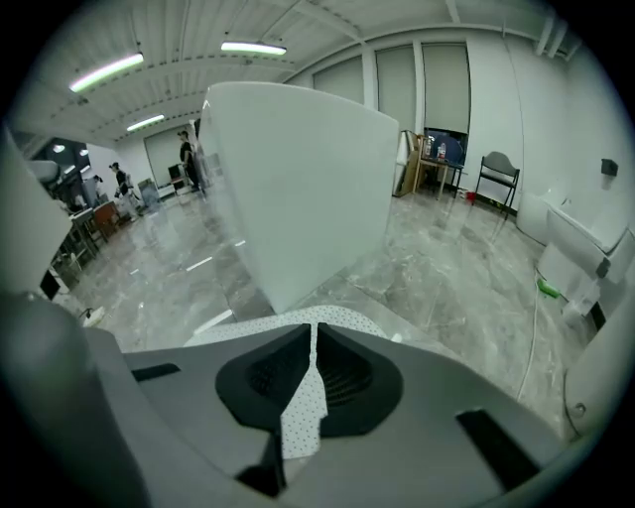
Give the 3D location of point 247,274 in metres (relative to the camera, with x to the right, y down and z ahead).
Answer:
(-0.318, 0.105, 0.647)

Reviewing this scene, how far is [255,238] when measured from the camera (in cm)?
31.5

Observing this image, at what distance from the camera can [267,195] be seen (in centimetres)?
28.9

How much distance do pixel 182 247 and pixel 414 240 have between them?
1.57 m

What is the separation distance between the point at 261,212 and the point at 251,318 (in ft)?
1.24

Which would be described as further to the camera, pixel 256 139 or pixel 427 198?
pixel 427 198

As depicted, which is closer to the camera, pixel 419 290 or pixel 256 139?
pixel 256 139

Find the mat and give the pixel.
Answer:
(298,415)

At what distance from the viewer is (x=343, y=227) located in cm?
50.9

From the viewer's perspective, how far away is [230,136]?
0.634ft

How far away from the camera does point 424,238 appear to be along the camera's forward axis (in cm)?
78.9

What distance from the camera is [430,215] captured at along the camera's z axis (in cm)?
105.4

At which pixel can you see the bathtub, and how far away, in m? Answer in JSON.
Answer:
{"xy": [298, 189], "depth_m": 0.330}

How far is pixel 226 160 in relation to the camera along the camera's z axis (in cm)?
21.0

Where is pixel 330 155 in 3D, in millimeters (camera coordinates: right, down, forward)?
(36, -246, 345)

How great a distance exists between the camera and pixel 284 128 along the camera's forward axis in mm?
243

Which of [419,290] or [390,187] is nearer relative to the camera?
[419,290]

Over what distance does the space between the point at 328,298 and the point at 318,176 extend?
0.40 meters

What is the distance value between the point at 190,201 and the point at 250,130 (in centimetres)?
310.7
